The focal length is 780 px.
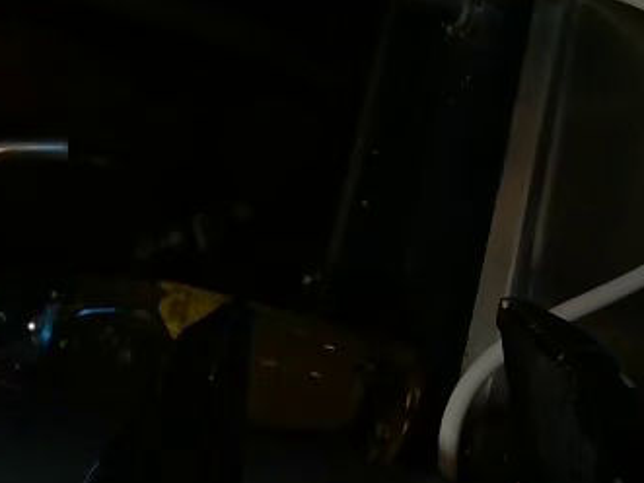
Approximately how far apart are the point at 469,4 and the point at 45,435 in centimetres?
36.4

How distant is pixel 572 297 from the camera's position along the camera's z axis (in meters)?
0.353

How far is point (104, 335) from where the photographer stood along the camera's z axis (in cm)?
39.7

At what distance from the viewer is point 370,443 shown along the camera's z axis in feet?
1.298

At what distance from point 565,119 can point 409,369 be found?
6.08 inches

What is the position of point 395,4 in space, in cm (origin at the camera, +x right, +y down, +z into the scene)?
(4.9, -15.7, 51.4)

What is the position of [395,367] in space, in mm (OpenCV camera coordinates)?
(40, 67, 418)

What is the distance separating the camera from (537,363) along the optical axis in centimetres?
9.1

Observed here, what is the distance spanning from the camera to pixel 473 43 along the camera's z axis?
499 millimetres

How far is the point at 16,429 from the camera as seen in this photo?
0.291 metres

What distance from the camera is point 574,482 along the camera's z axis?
0.255 ft

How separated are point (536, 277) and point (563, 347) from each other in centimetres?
30.7

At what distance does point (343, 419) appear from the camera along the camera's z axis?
0.394m

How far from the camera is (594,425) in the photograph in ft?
0.252

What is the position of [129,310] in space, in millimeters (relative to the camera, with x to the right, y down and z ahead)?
(-101, 36, 407)
